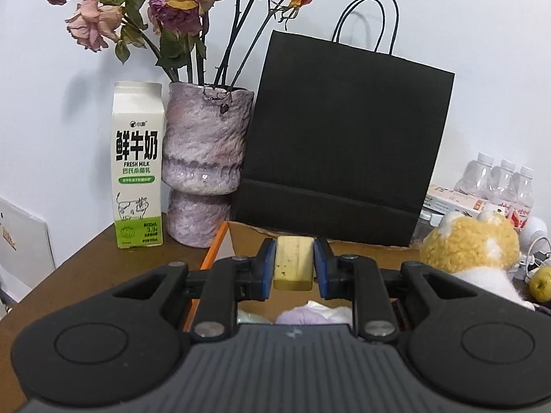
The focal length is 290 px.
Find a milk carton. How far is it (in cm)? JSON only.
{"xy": [138, 167], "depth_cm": 34.0}
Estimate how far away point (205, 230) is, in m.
0.406
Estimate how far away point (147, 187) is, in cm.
35.6
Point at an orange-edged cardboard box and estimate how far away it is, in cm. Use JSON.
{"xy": [213, 248], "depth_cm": 29.7}
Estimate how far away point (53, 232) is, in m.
0.562
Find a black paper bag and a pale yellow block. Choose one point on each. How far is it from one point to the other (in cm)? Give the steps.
Black paper bag: at (343, 143), depth ≈ 36.4 cm
Pale yellow block: at (293, 262), depth ≈ 12.5 cm
Gap across the image ≈ 9.9 cm
Depth gap = 36.4 − 12.5 = 23.9 cm
Distance = √(gap across the image² + depth gap²) = √(9.9² + 23.9²) = 25.9 cm
